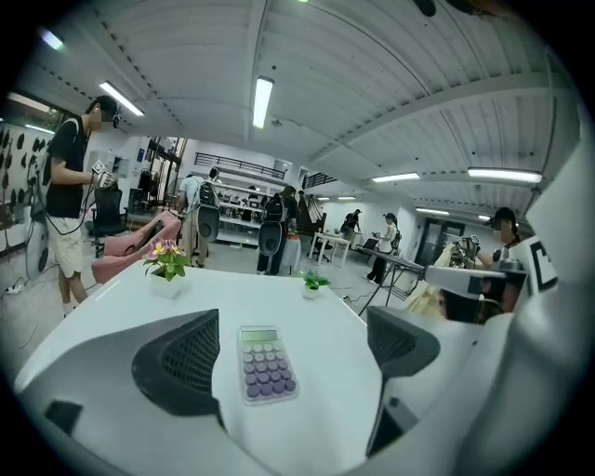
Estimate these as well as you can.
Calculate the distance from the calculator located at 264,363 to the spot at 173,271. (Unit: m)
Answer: Looks like 0.28 meters.
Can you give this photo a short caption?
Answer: Gripper over a calculator in a busy workshop
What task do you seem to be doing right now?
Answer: Possibly reaching for the calculator
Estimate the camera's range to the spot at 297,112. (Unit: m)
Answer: 2.00 meters, roughly.
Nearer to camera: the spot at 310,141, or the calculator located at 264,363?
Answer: The calculator located at 264,363, I think.
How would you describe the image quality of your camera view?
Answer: Strong fisheye distortion with dark corners
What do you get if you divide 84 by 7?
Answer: Dividing 84 by 7 gives 12.
